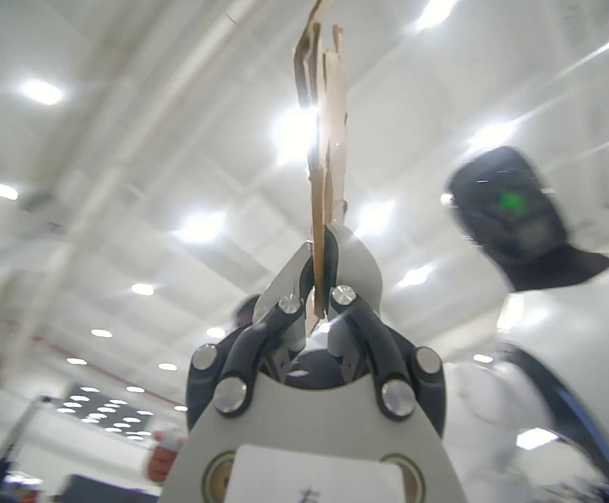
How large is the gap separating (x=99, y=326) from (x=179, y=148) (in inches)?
192.94

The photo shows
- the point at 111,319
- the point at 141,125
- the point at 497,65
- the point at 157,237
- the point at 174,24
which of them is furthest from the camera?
the point at 111,319

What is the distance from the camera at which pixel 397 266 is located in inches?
185.05

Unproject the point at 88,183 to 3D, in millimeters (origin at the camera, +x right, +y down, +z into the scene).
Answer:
(-4322, -1062, 4003)

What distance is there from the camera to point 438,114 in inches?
136.31

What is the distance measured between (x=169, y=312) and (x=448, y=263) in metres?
6.294

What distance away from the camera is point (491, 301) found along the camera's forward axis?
493.4 centimetres

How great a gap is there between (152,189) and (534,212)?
535.7cm

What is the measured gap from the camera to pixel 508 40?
2.776 m

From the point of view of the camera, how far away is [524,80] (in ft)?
9.795

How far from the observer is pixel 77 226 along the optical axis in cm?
422.0

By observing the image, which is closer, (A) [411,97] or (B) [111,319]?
(A) [411,97]

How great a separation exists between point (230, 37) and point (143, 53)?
1.437 meters

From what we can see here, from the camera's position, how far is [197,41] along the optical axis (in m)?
3.449

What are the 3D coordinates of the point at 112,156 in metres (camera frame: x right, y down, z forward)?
(-3.686, -1.503, 3.884)

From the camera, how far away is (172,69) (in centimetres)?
353.9

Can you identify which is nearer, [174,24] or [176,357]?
[174,24]

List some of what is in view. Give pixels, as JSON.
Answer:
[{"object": "carton", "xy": [325, 156]}]
